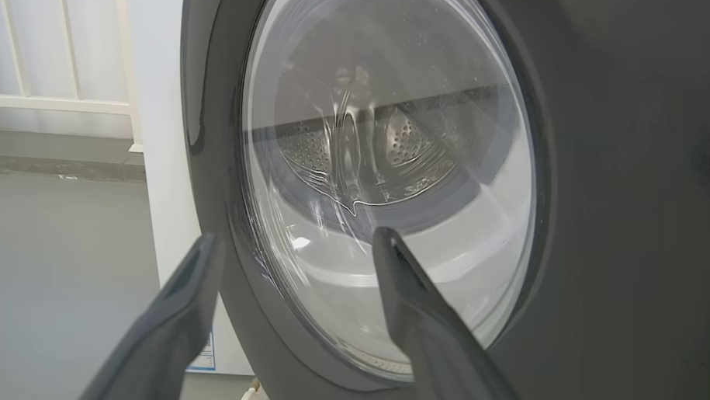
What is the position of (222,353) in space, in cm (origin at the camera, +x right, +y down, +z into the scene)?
(-20.2, 23.2, 58.2)

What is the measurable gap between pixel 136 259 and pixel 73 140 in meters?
0.679

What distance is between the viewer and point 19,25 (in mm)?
976

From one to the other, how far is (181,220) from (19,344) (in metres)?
0.453

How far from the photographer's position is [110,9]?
3.251 ft

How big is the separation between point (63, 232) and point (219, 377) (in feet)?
2.018

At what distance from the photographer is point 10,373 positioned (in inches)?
22.20

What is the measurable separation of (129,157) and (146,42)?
3.108 feet

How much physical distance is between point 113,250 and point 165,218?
0.530m

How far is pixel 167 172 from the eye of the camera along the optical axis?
17.08 inches

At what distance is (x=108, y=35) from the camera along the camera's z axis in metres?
1.024

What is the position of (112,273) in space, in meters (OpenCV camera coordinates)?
(-0.529, 0.162, 0.797)

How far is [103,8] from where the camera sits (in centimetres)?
98.7

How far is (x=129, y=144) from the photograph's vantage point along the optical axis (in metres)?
1.214

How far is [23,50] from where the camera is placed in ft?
3.328

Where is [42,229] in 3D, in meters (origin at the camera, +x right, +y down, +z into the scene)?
(-0.786, 0.078, 0.886)

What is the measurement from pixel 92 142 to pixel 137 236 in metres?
0.534

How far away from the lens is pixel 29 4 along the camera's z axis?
955mm
